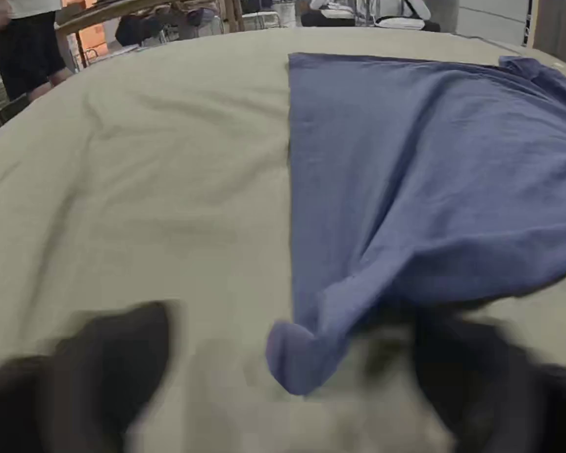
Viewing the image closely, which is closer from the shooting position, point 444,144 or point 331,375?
point 331,375

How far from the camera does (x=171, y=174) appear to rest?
21.8 centimetres

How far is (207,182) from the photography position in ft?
0.677

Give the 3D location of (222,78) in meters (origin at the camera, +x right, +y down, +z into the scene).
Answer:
(-0.100, -0.233, 0.398)

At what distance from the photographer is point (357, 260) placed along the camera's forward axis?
0.143 metres

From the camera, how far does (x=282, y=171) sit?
208 millimetres

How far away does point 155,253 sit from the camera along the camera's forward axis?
0.531ft

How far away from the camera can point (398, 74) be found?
0.357 meters

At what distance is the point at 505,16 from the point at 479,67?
3.256 m

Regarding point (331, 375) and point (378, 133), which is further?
point (378, 133)

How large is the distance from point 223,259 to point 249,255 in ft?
0.049

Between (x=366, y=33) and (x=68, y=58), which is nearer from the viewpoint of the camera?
(x=366, y=33)

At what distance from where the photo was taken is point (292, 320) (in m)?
0.129

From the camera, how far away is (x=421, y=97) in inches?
10.94

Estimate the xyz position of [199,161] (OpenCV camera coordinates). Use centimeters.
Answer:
(-7.2, -5.4, 22.7)

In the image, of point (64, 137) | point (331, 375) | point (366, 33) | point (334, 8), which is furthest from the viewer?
point (334, 8)

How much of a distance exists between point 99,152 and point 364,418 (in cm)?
32.6

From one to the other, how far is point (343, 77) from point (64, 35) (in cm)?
217.0

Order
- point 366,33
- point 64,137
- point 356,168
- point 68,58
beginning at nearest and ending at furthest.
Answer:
1. point 356,168
2. point 64,137
3. point 366,33
4. point 68,58

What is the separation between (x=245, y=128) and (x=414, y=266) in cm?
21.1

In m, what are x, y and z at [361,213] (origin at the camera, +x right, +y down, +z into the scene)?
(0.048, -0.007, 0.168)

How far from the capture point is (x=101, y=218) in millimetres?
186

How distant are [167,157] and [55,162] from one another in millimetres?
170
